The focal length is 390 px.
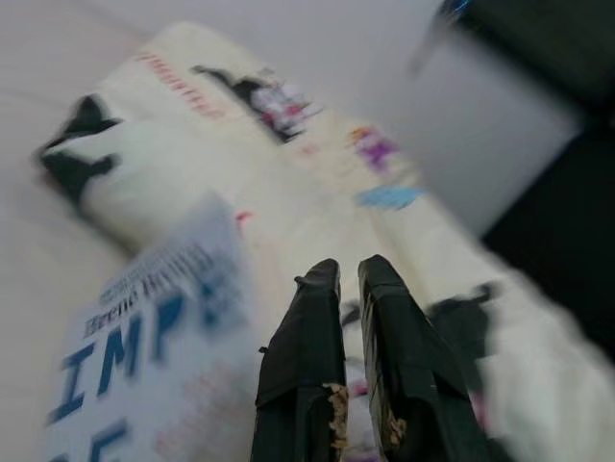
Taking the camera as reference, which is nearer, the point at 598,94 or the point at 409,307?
the point at 409,307

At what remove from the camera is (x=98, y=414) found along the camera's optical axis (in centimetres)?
18.6

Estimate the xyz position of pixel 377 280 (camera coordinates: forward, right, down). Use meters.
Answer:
(0.087, 0.015, 0.012)

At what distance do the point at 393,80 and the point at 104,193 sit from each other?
746mm

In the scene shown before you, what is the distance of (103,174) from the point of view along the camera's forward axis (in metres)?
0.288

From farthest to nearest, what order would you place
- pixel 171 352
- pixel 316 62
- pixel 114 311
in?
pixel 316 62 → pixel 114 311 → pixel 171 352

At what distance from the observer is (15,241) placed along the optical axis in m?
0.274

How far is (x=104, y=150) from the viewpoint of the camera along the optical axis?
0.958 ft

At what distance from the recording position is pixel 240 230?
0.274 m

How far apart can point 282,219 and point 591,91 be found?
0.938 m

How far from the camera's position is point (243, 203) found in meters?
0.294

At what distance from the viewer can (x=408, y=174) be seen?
782mm

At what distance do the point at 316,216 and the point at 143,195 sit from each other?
0.137 metres

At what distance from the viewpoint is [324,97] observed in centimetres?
79.3

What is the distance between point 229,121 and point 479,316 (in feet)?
1.318

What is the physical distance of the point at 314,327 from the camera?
72 millimetres

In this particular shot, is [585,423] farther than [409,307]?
Yes

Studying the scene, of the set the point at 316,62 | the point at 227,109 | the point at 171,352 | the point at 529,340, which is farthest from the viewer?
the point at 316,62

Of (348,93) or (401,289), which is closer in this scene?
(401,289)

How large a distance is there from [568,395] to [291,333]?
0.286m

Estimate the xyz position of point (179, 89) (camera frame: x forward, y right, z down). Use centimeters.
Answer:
(53.4, -17.4, -18.4)

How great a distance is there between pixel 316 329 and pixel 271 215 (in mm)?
232

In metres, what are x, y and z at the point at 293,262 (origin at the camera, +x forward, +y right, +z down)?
(0.272, -0.010, 0.026)
